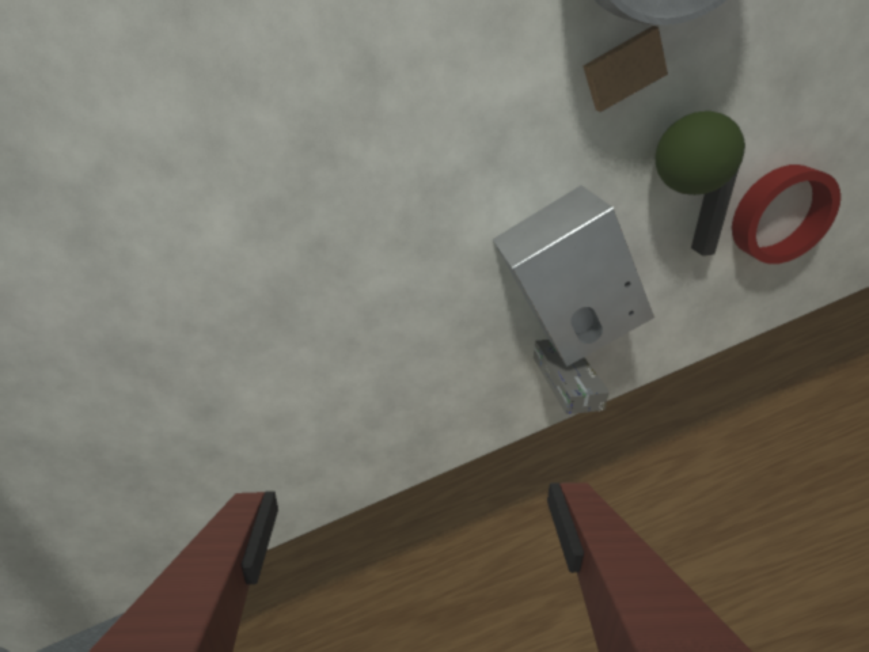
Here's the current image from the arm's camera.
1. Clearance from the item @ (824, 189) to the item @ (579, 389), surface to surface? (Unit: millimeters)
Roughly 190 mm
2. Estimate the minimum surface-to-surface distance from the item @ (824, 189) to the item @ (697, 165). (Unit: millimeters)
Roughly 66 mm
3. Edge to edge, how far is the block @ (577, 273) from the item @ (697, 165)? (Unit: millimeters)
Roughly 56 mm
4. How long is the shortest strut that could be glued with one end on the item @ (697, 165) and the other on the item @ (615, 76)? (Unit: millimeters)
Roughly 36 mm
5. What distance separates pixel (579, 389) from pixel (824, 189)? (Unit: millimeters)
Roughly 304 mm
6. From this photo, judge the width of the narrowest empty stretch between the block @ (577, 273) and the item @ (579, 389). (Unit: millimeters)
Roughly 9 mm
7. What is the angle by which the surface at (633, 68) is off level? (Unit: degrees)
Roughly 0 deg
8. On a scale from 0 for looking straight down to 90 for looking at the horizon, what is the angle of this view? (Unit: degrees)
Roughly 33 deg
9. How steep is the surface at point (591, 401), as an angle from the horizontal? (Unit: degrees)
Roughly 1 deg
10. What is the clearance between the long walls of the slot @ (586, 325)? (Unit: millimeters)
Roughly 24 mm
